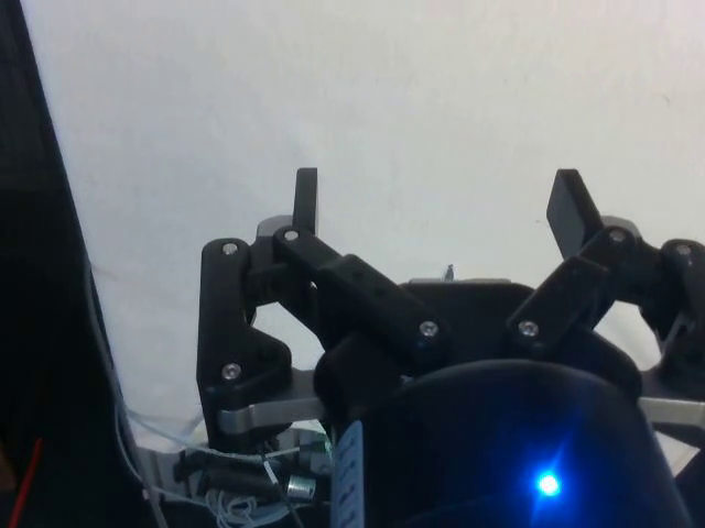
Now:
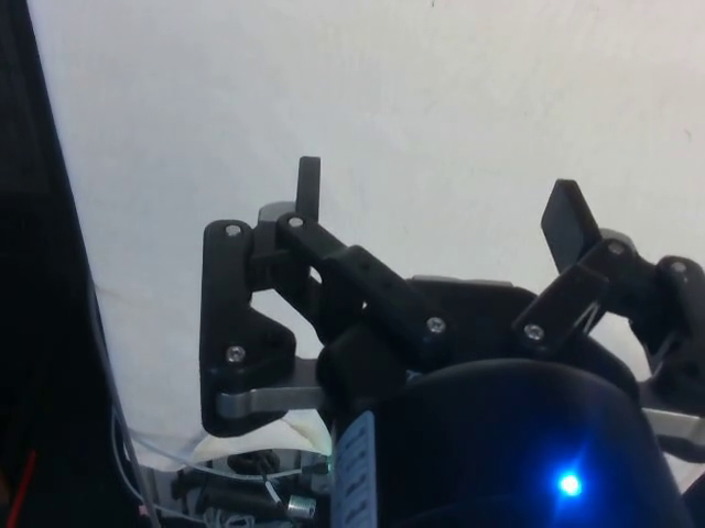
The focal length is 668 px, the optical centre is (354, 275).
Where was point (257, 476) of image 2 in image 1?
[255, 456]
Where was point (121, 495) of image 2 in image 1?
[125, 480]
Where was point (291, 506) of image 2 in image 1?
[291, 486]
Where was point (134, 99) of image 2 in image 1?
[123, 76]
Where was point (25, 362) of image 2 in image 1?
[30, 353]
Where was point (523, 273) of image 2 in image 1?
[511, 246]
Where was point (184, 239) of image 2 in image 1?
[177, 217]
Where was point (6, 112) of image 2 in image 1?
[8, 110]
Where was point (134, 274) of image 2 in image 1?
[129, 253]
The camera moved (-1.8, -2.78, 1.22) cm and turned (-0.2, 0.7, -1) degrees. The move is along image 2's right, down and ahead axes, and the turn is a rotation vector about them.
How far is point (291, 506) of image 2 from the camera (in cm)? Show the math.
Match in image 1: (291, 486)
Lens distortion: small
Corrected for the turn = (291, 486) rotated by (0.2, -0.7, 1) degrees = (279, 483)
Parallax in y = 483 - 506 = -23 px
Pixels from centre = 483 - 275 = 208 px
Depth = (focal length * move down - pixels from centre * move ahead) / parallax = (668 * (-2.78) - 208 * 1.22) / (-23) = (-1857.04 - 253.76) / (-23) = -2110.8 / (-23) = 91.8 cm
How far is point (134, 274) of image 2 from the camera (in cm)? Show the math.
Match in image 1: (129, 253)
Lens distortion: small
Corrected for the turn = (129, 253) rotated by (0.2, -0.7, 1) degrees = (120, 247)
Parallax in y = 247 - 274 = -27 px
Pixels from centre = 247 - 275 = -28 px
Depth = (focal length * move down - pixels from centre * move ahead) / parallax = (668 * (-2.78) - (-28) * 1.22) / (-27) = (-1857.04 - (-34.16)) / (-27) = -1822.88 / (-27) = 67.5 cm
